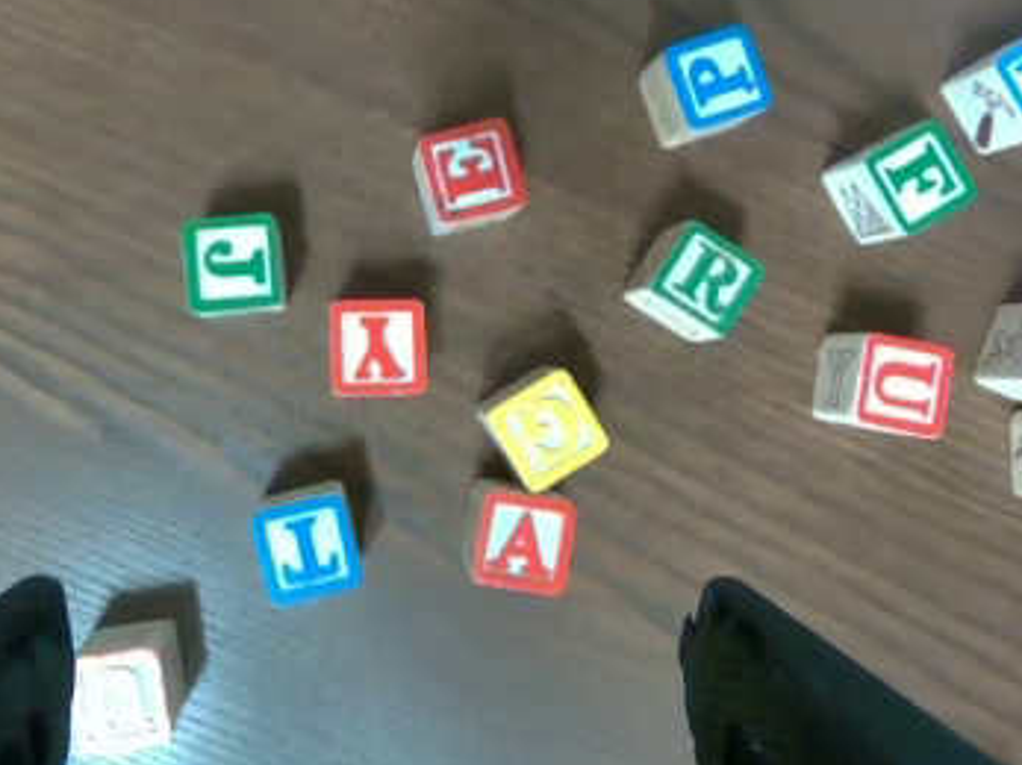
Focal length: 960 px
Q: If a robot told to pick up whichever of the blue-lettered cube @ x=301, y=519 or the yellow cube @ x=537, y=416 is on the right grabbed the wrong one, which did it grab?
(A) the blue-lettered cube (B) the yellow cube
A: (A)
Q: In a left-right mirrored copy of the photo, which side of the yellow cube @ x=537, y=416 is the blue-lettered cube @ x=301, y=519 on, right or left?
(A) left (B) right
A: (B)
